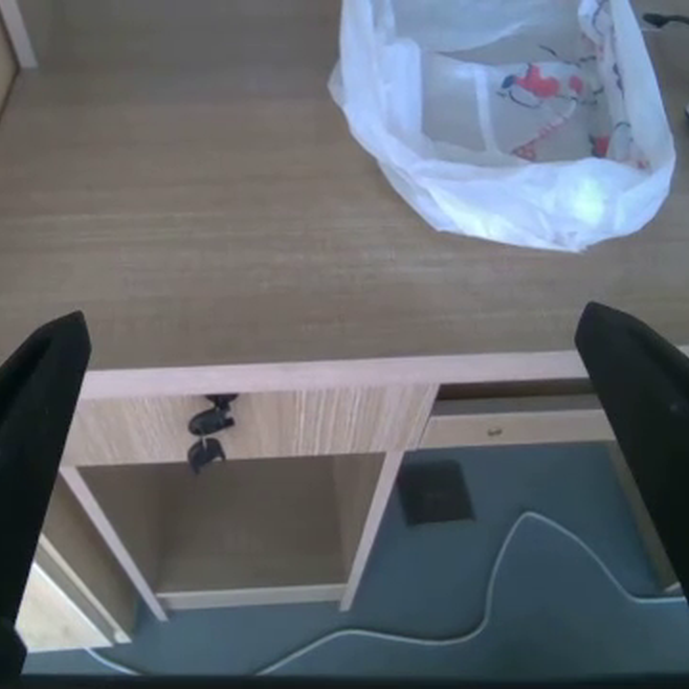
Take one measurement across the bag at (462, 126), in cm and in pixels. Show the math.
Real size ≈ 21.9 cm
Opposite edges: (349, 126), (668, 126)
Apparent size = 668 − 349 = 319 px
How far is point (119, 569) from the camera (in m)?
0.83
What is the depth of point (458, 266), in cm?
40.7
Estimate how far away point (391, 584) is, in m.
0.98
